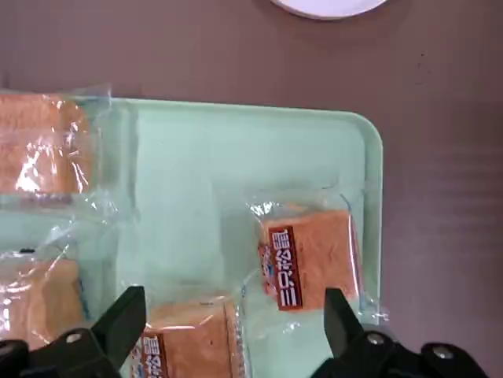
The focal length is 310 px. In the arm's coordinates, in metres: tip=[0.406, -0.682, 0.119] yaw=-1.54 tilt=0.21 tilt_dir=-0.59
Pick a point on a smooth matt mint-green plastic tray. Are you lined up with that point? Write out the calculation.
Smooth matt mint-green plastic tray: pixel (203, 153)
Going straight down, the gripper lands at: (229, 255)
Offset right in the picture ≈ -0.024 m
Offset up in the picture ≈ 0.091 m
Picture right, in the arm's axes = (cos(yaw), sin(yaw)) = (cos(-1.54), sin(-1.54)) = (0.031, -1.000)
Picture up, in the arm's axes = (-sin(yaw), cos(yaw)) = (1.000, 0.031)
Move = offset right × picture right + offset up × picture up = -0.024 × (0.031, -1.000) + 0.091 × (1.000, 0.031) = (0.090, 0.027) m
Goal = tip + move = (0.406, -0.682) + (0.090, 0.027) = (0.496, -0.655) m
Distance to move = √(0.090² + 0.027²) = 0.094 m
Lined up (within 0.02 m)? 0.094 ≥ 0.02, so no
